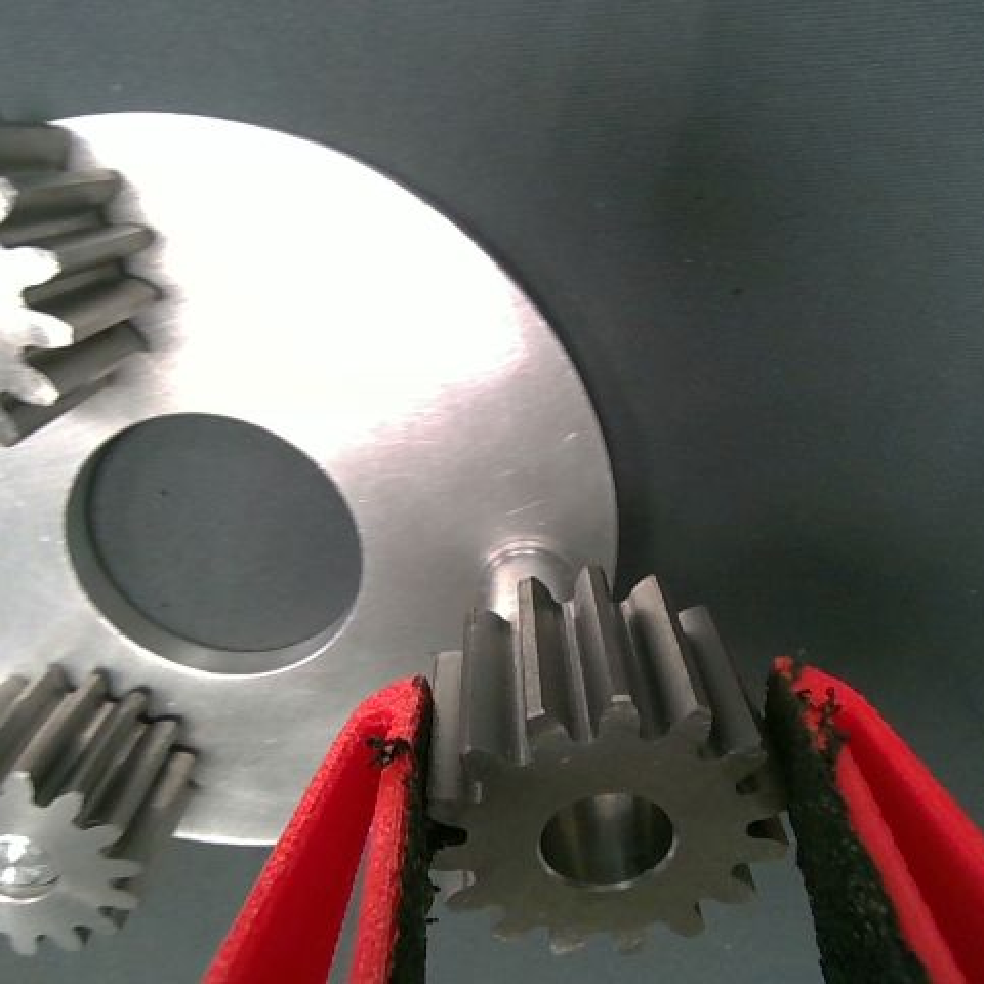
How wide is the smaller gear where the fingers would close on it? Tell me briefly.
Answer:
I'd put it at 0.035 metres.
